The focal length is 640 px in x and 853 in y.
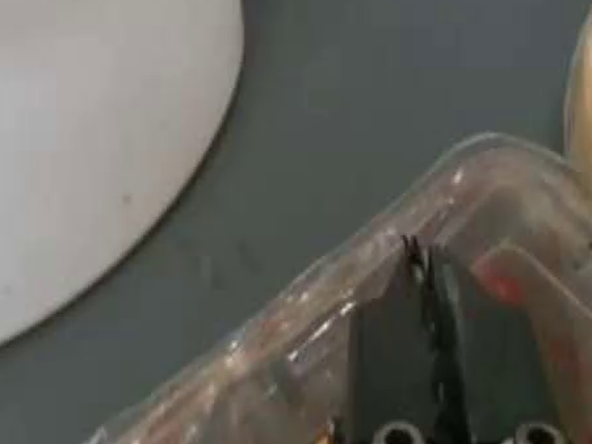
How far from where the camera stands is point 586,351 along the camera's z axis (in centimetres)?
14.6

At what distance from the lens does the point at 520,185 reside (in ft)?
0.585

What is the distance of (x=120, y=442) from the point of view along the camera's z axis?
0.573ft

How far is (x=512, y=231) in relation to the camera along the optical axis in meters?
0.171

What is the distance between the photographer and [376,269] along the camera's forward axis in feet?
0.584

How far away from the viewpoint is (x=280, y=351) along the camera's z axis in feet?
0.577

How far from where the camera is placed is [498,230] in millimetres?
173

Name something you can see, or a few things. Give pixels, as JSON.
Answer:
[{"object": "dark grey mat", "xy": [399, 12]}]
